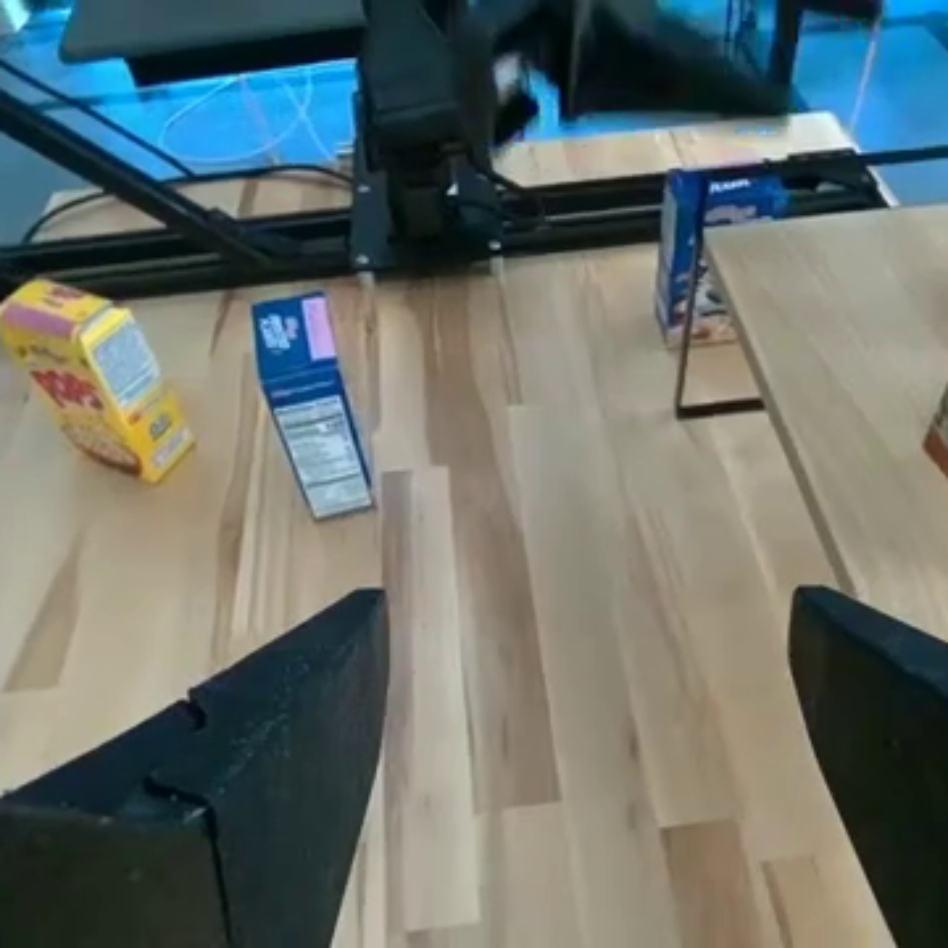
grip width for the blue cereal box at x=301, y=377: 4.1 centimeters.
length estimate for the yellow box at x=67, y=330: 14.0 centimeters.
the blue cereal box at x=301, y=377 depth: 45.6 centimeters.
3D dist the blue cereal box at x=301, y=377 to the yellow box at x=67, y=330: 14.5 centimeters.
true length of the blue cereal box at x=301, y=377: 13.4 centimeters.
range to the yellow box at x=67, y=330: 48.0 centimeters.
